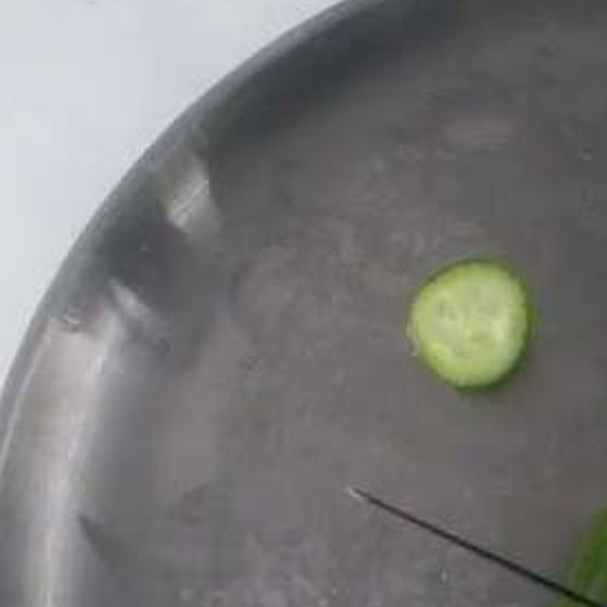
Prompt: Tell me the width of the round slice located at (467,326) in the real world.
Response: Approximately 2.4 cm.

